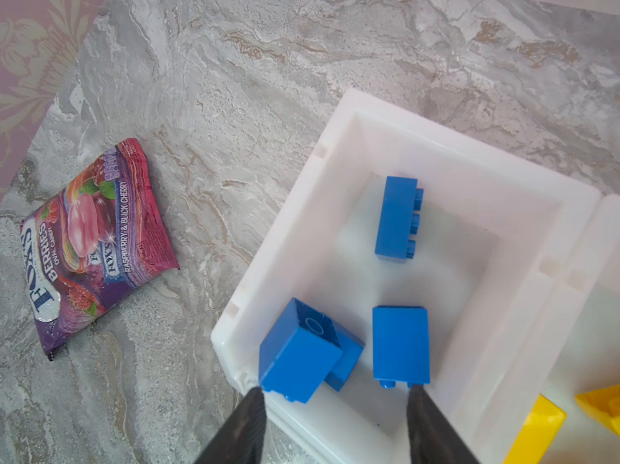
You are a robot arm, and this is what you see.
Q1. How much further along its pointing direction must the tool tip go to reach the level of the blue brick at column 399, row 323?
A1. 6.5 centimetres

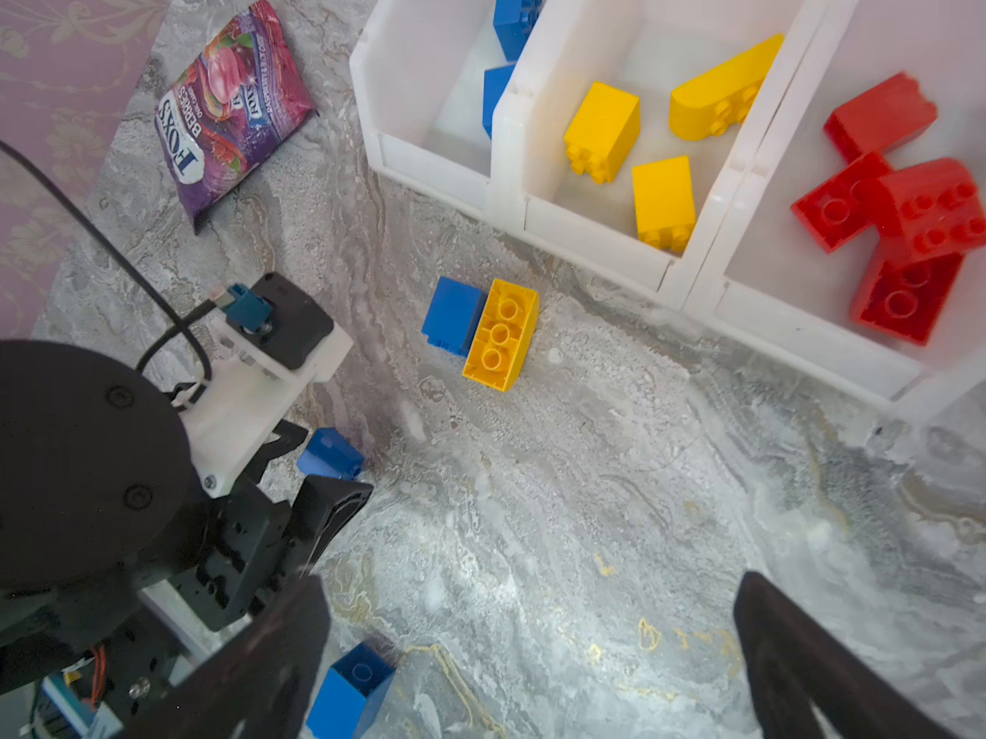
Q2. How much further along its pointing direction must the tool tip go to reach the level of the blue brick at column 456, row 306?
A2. 19.6 centimetres

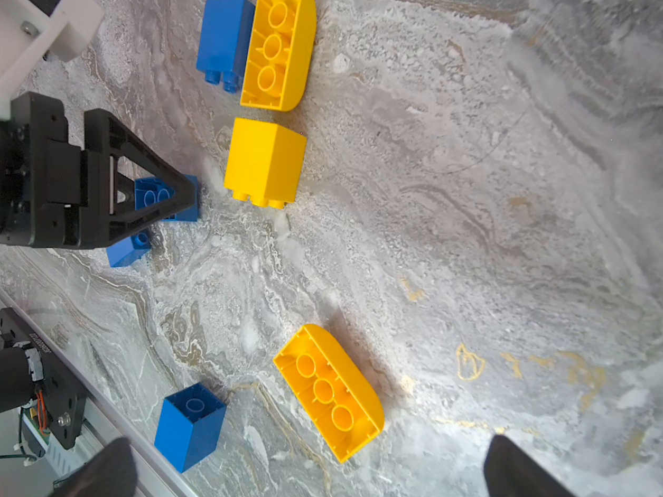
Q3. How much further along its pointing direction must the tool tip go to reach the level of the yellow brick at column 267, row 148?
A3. 14.0 centimetres

